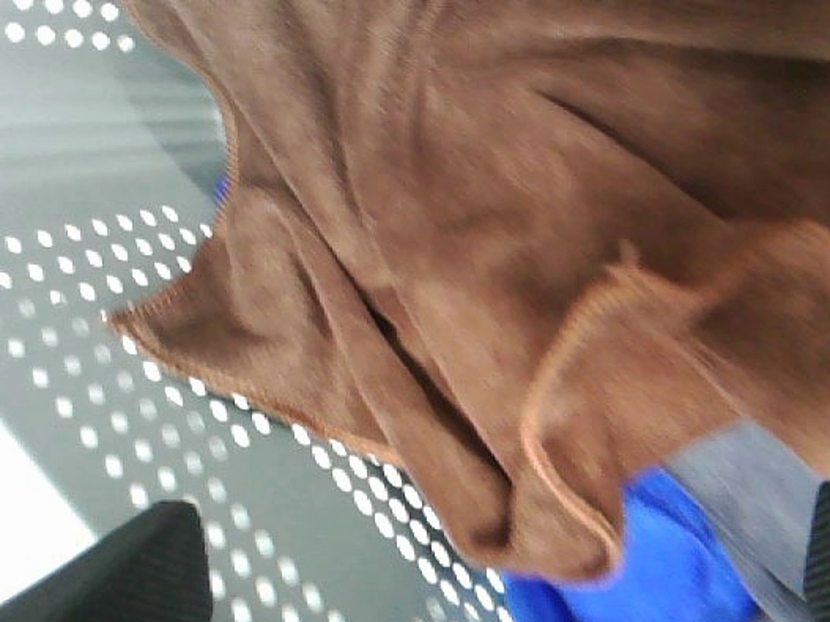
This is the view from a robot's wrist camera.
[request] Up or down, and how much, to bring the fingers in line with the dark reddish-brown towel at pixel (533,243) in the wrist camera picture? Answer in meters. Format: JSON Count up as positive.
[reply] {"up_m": 0.021}
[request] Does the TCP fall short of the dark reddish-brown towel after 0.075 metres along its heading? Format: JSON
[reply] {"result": true}
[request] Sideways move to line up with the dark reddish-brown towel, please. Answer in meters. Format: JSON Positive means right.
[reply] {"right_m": 0.011}
